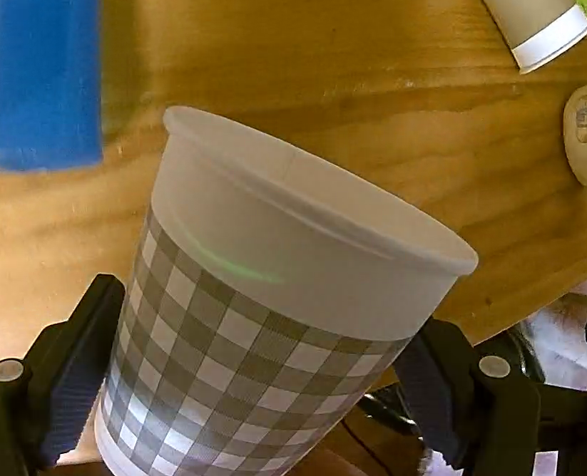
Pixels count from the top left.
The estimated depth of the spot at pixel <227, 251> from the camera is 0.06m.
Of the spot at pixel <317, 294> and the spot at pixel <443, 363>, the camera is closer to the spot at pixel <317, 294>.
A string stretched from the spot at pixel <227, 251> to the spot at pixel <24, 285> would measure 0.17m.
In this image, the depth of the spot at pixel <530, 264> is roughly 0.30m.
From the viewpoint of this photo, the spot at pixel <560, 307> is 0.61m away.
Of the spot at pixel <24, 285> and the spot at pixel <413, 126>, the one nearer the lens is the spot at pixel <24, 285>.
The vector from the spot at pixel <560, 307> to the spot at pixel <317, 294> has a length of 0.71m.
